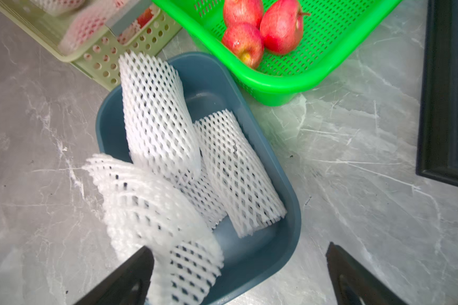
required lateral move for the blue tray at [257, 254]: right
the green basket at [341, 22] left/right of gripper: right
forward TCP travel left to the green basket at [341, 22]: 285mm
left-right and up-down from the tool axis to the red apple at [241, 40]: left 1mm and up 108mm
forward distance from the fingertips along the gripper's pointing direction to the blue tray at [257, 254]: 69mm
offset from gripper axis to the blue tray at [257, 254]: right 18mm and down 96mm
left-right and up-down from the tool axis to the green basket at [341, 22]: right 162mm and up 138mm
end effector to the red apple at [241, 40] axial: 203mm
